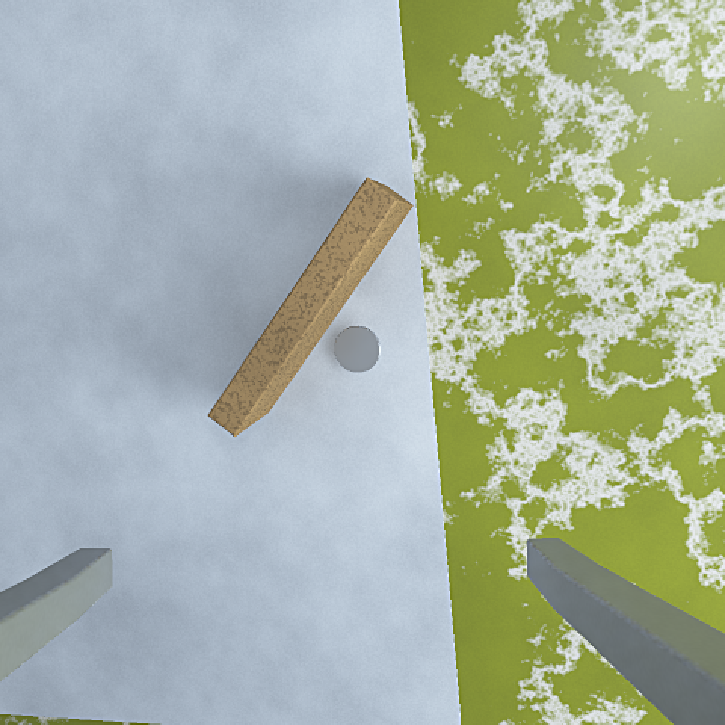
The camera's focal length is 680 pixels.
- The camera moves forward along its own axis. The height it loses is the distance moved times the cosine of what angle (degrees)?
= 16
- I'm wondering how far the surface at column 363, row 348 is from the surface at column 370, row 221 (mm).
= 63
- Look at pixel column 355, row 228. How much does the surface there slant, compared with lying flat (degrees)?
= 0
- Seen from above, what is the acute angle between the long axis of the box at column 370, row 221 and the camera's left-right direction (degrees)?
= 54
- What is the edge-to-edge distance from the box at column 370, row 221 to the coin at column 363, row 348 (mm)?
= 5
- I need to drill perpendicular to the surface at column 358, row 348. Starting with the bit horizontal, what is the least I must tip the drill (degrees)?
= 90
